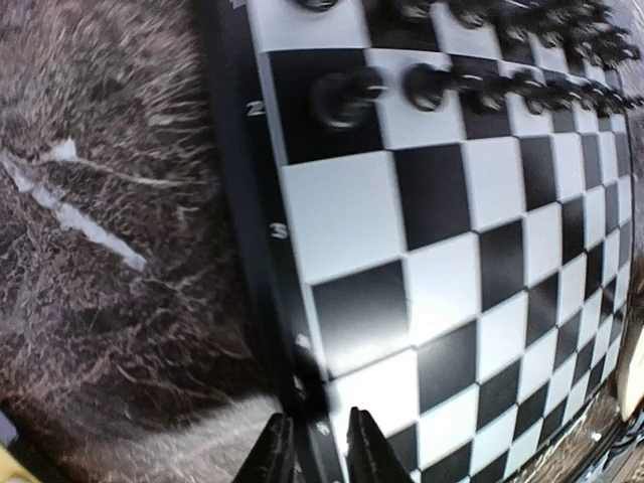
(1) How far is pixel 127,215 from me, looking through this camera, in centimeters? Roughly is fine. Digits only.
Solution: 9
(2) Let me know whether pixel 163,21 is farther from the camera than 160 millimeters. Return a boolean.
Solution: False
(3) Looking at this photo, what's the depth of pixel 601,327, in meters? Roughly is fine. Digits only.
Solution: 0.17
